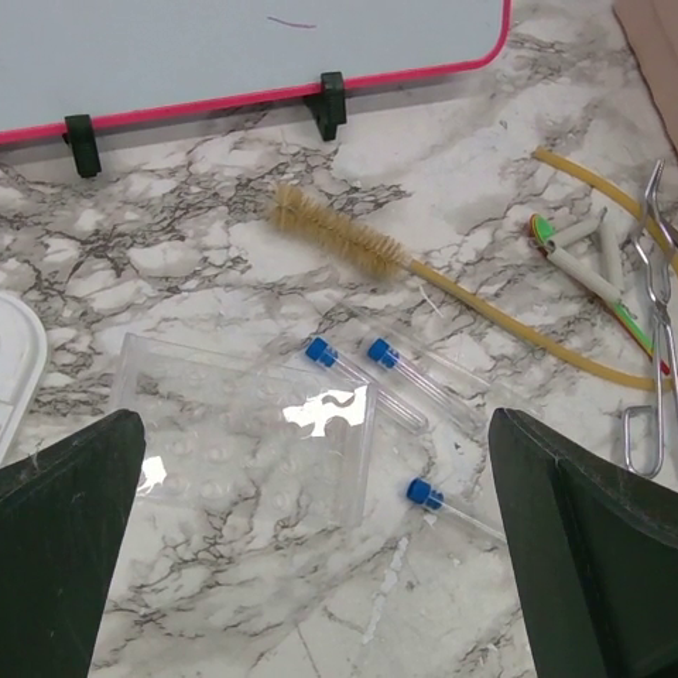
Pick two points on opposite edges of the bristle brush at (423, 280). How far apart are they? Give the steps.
Real size ≈ 25.7 cm
Endpoints: (274, 201), (621, 385)
Apparent size = √((621 − 274)² + (385 − 201)²) = 393 px
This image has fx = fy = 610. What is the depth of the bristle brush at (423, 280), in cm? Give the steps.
Distance = focal length × real size / apparent size = 610 × 25.7 / 393 = 39.9 cm
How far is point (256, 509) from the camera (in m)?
0.33
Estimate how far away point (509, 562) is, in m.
0.35
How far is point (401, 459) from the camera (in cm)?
35.6
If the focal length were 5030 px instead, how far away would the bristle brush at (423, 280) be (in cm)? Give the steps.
Distance = focal length × real size / apparent size = 5030 × 25.7 / 393 = 328.9 cm
